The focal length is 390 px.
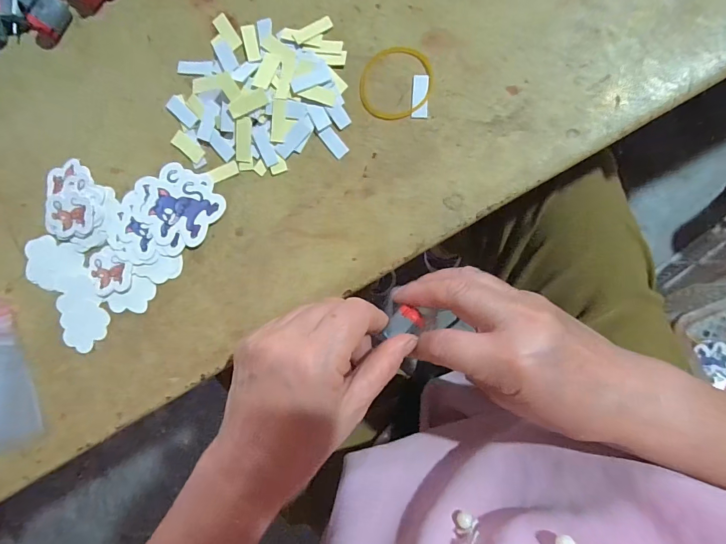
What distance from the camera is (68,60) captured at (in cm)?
30.8

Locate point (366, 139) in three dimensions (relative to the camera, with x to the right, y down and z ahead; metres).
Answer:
(0.002, -0.092, 0.269)

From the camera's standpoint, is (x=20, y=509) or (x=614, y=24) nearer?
(x=614, y=24)

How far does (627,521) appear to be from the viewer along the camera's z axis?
0.680ft

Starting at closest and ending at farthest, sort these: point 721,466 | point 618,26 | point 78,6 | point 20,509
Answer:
point 721,466 → point 618,26 → point 78,6 → point 20,509

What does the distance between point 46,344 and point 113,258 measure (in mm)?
96

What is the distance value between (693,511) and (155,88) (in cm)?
42.4

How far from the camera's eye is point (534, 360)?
0.649 feet

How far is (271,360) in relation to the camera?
0.201 metres

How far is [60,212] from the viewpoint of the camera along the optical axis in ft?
0.977

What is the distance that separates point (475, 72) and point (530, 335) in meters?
0.174

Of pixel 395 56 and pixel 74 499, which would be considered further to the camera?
pixel 74 499

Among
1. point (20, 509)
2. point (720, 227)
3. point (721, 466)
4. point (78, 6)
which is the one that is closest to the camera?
point (721, 466)

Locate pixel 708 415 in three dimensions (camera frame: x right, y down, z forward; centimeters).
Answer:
(19.2, 8.0, 21.6)

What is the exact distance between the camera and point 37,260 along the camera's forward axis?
0.312 m

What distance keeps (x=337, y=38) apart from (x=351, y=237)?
13.8 cm

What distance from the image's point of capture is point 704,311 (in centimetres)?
44.5

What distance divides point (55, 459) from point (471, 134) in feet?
1.323

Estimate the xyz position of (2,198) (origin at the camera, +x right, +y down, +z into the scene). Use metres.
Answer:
(-0.300, -0.062, 0.323)

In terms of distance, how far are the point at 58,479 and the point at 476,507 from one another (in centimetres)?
143.1

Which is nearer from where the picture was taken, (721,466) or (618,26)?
(721,466)

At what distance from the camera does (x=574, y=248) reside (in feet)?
1.188

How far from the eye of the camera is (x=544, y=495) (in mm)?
248
